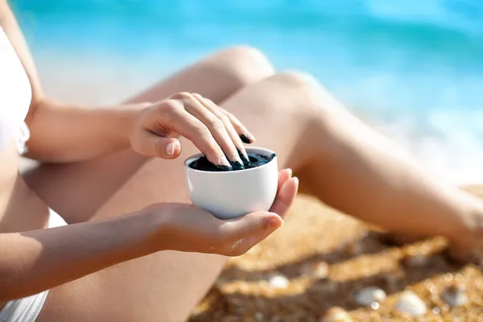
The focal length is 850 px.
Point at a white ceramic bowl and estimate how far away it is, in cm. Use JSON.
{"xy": [233, 187], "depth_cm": 87.5}
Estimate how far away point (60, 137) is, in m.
1.133
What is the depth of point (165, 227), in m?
0.874
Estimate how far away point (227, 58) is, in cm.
126.8
